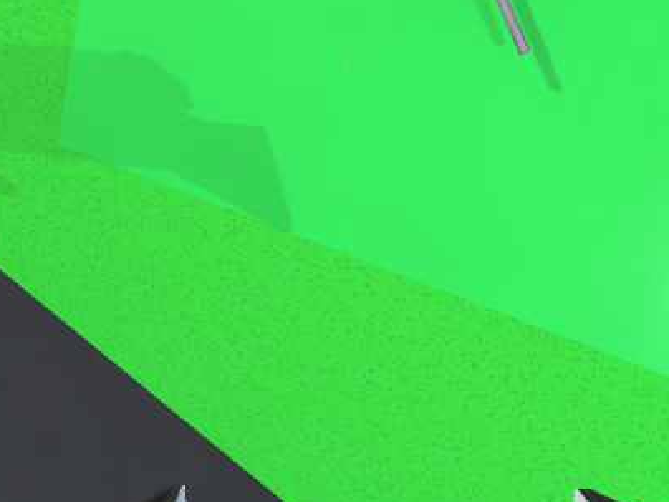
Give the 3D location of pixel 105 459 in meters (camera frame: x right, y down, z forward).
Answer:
(-0.225, 0.205, 0.515)

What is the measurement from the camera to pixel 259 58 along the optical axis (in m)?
0.242

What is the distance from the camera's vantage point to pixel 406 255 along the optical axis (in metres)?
0.245

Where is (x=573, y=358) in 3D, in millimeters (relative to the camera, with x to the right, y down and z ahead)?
(106, 48, 237)

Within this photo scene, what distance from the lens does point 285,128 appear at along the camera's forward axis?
0.808 ft

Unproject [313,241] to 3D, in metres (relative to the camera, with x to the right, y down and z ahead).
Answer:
(-0.010, -0.005, 0.255)

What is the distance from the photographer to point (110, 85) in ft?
0.863

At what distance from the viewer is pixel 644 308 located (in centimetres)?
22.6

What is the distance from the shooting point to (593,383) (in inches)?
9.36

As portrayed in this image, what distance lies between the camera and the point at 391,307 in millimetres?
253

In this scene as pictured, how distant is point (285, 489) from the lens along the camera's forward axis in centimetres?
28.9

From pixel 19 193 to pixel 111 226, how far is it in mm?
59

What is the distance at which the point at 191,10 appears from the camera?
0.245 metres
